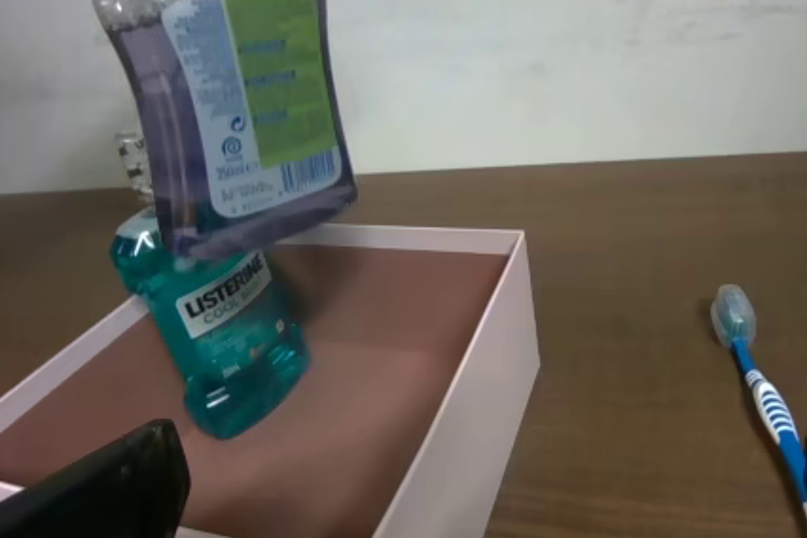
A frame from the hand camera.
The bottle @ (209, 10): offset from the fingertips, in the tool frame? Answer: left 94mm, up 52mm and forward 149mm
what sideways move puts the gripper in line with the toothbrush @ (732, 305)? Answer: right 146mm
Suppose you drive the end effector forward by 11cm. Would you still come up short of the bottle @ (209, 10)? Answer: yes
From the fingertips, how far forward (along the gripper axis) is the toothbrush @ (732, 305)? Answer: approximately 236mm
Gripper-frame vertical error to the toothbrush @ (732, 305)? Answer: down 120mm
